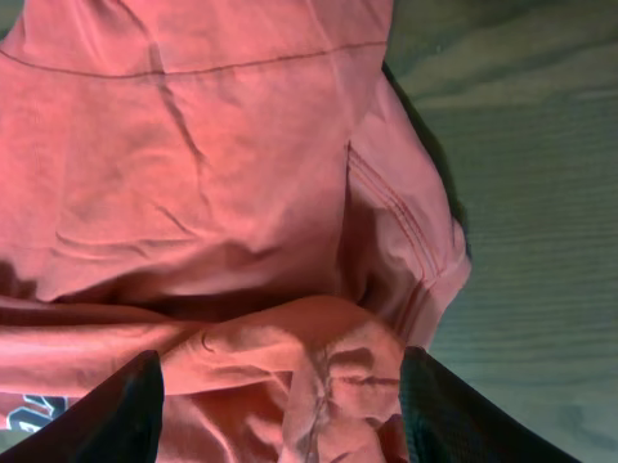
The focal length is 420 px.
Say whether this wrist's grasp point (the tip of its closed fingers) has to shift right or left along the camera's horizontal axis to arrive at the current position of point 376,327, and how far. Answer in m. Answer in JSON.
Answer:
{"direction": "right", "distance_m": 0.039}

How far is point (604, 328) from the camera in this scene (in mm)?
245

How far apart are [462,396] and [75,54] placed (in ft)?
0.77

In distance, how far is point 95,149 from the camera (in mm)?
223

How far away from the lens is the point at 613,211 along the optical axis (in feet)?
0.73

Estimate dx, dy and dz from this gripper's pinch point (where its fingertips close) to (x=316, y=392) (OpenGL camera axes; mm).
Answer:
(10, -39, -95)

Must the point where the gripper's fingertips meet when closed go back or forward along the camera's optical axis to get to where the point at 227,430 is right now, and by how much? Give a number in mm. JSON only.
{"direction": "forward", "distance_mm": 120}

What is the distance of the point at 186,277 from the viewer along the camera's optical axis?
24.5 centimetres

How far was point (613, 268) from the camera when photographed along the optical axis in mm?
233

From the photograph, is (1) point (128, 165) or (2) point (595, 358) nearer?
(1) point (128, 165)

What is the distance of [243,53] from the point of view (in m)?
0.20

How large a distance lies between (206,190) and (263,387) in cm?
11.1

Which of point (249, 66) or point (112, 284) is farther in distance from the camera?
point (112, 284)

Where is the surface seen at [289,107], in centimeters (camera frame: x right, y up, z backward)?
(-1.0, 6.3, -21.1)

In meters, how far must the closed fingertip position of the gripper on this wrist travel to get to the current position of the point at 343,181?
0.14

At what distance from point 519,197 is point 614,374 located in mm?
127

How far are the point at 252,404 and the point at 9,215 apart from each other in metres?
0.18

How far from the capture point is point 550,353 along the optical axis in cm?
25.3

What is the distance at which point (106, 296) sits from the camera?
9.94 inches

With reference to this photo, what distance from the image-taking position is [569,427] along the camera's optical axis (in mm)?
270

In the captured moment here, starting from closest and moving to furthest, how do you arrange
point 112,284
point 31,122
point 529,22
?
point 529,22 → point 31,122 → point 112,284

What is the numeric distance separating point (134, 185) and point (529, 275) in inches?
8.85

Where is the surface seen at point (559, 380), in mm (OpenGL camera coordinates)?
(148, -88, -258)

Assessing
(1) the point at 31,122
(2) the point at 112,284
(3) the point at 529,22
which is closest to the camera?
(3) the point at 529,22

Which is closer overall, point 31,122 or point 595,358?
point 31,122

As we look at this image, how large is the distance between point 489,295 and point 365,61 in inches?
5.70

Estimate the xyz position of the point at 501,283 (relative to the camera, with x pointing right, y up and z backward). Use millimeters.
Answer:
(106, -29, -239)
